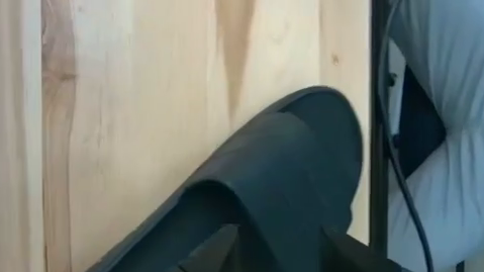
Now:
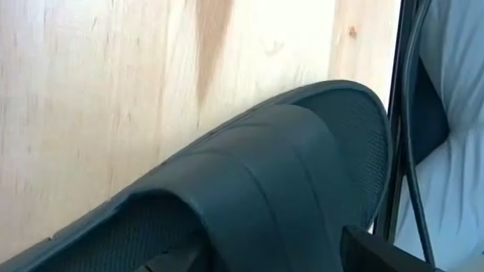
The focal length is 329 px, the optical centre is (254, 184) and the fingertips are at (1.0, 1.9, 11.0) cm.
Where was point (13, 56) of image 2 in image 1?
[116, 94]
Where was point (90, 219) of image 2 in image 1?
[162, 210]
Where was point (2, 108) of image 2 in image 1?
[110, 129]
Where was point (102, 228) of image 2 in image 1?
[170, 215]
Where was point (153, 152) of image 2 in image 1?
[202, 151]
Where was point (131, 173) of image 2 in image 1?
[189, 167]
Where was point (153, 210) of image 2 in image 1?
[206, 196]
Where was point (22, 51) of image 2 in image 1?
[120, 88]
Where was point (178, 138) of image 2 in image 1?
[218, 138]
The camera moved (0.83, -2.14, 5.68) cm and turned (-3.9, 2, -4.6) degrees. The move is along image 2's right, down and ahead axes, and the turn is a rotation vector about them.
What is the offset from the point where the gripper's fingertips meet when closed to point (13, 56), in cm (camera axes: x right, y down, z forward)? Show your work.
Same point in image 1: (116, 94)
Lens distortion: small
With the camera's turn undone = (116, 94) rotated by (3.9, -2, 4.6) degrees = (108, 56)
Parallax in x = 108 - 13 = 95 px
Pixels from centre = 108 - 254 = -146 px
Depth = (focal length · move right - pixels from centre · move ahead) / parallax = (329 · 0.83 - (-146) · 5.68) / 95 = (273.07 - (-829.28)) / 95 = 1102.35 / 95 = 11.6 cm
Right of the camera = (x - centre x) · depth / focal length = (13 - 254) · 11.6 / 329 = -8.5 cm
Down from the camera = (y - centre y) · depth / focal length = (56 - 184) · 11.6 / 329 = -4.5 cm
Offset = (right, down, depth) - fingertips = (-8.5, -4.5, 11.6) - (1.0, 1.9, 11.0) = (-9.5, -6.4, 0.6) cm
Is that point where the fingertips would close? no
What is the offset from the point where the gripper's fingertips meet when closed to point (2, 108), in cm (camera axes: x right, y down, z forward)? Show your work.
Same point in image 1: (110, 129)
Lens distortion: small
With the camera's turn undone = (110, 129) rotated by (3.9, -2, 4.6) degrees = (100, 92)
Parallax in x = 100 - 2 = 98 px
Pixels from centre = 100 - 254 = -154 px
Depth = (focal length · move right - pixels from centre · move ahead) / parallax = (329 · 0.83 - (-154) · 5.68) / 98 = (273.07 - (-874.72)) / 98 = 1147.79 / 98 = 11.7 cm
Right of the camera = (x - centre x) · depth / focal length = (2 - 254) · 11.7 / 329 = -9.0 cm
Down from the camera = (y - centre y) · depth / focal length = (108 - 184) · 11.7 / 329 = -2.7 cm
Offset = (right, down, depth) - fingertips = (-9.0, -2.7, 11.7) - (1.0, 1.9, 11.0) = (-10.0, -4.6, 0.7) cm
Is that point where the fingertips would close? no
